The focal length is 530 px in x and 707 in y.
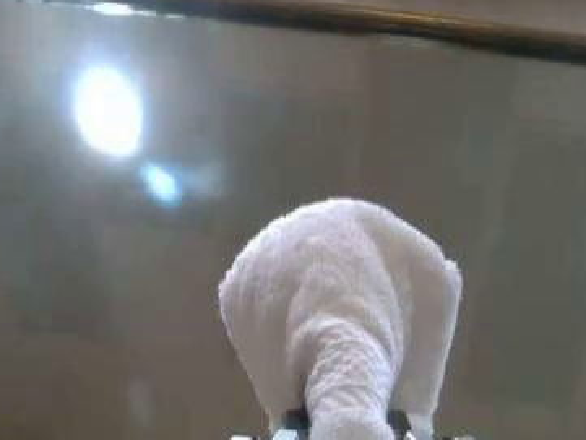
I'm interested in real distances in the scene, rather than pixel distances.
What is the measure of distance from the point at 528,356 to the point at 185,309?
72.4 cm

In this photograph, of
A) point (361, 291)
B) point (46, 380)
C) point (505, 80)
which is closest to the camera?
point (361, 291)

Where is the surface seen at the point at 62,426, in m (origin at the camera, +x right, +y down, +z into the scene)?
(-0.580, 0.392, 1.336)

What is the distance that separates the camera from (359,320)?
7.66 inches

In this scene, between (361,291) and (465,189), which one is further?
(465,189)

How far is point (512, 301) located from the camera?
1009mm

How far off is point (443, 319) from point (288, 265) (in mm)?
68

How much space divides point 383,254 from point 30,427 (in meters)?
1.401

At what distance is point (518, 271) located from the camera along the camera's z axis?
0.980m

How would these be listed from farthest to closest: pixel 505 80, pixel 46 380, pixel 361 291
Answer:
pixel 46 380 > pixel 505 80 > pixel 361 291

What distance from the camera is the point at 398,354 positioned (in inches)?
7.91

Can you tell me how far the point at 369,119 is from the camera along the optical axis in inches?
35.49

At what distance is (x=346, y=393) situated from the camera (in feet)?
0.570

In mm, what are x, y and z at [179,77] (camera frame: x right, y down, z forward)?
(-192, -183, 920)

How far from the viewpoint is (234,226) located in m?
1.027

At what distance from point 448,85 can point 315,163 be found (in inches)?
9.79

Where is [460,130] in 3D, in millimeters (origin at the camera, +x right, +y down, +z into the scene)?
(287, -114, 886)

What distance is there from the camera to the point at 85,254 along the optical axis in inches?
43.47

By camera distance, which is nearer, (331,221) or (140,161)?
(331,221)

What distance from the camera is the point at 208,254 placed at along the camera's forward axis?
1062 mm

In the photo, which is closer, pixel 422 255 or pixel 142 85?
pixel 422 255

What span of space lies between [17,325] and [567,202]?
1.174 meters

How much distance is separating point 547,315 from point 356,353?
0.966 meters
